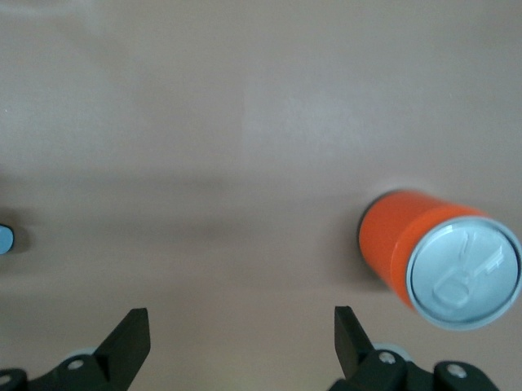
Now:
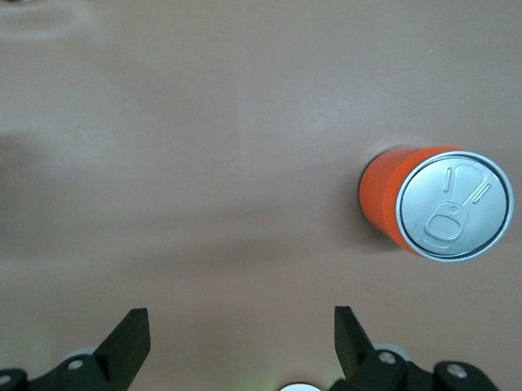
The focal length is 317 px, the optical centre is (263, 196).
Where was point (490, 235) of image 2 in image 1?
[496, 305]
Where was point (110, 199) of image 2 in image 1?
[88, 205]
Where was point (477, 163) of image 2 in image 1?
[497, 232]
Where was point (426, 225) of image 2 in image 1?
[435, 288]
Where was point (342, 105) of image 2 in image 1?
[354, 138]
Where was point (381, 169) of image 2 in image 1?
[389, 215]
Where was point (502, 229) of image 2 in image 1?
[509, 301]
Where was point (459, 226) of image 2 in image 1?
[467, 293]
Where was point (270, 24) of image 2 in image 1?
[290, 41]
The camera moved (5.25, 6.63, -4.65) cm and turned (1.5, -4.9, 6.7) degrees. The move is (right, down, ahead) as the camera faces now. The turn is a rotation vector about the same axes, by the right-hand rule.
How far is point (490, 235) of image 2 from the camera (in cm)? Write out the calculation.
In image 1: (496, 305)
Lens distortion: small
With the camera's turn undone = (496, 305) rotated by (-1.5, 4.9, -6.7) degrees = (556, 291)
Shift in x = 556 - 490 = 66 px
Pixels from centre = 556 - 263 = 293 px
Depth = (focal length * move right - pixels from centre * move ahead) / shift = (317 * 5.25 - 293 * (-4.65)) / 66 = (1664.25 - (-1362.45)) / 66 = 3026.7 / 66 = 45.9 cm
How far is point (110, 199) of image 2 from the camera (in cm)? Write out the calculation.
In image 1: (88, 205)
Lens distortion: small
With the camera's turn undone = (88, 205) rotated by (-1.5, 4.9, -6.7) degrees = (124, 231)
Shift in y = 231 - 199 = 32 px
Pixels from centre = 231 - 196 = 35 px
Depth = (focal length * move down - pixels from centre * move ahead) / shift = (317 * 6.63 - 35 * (-4.65)) / 32 = (2101.71 - (-162.75)) / 32 = 2264.46 / 32 = 70.8 cm
